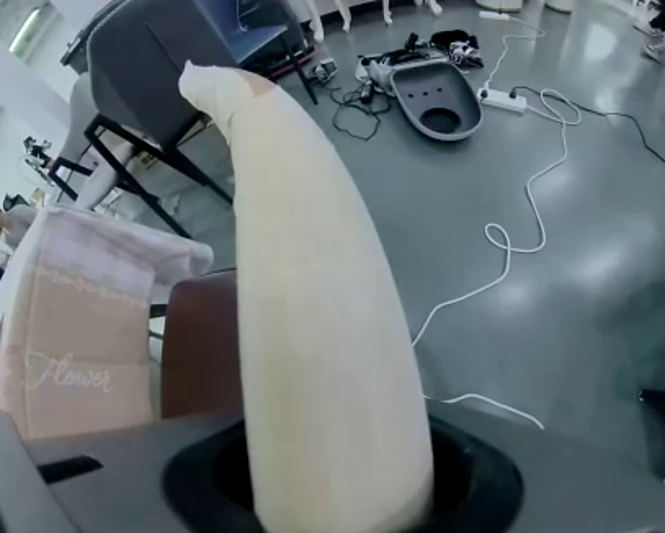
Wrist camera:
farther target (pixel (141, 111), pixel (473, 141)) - pixel (473, 141)
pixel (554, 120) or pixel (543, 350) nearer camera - pixel (543, 350)
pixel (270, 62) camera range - 1.331 m
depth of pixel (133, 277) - 0.473 m
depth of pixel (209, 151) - 1.321 m
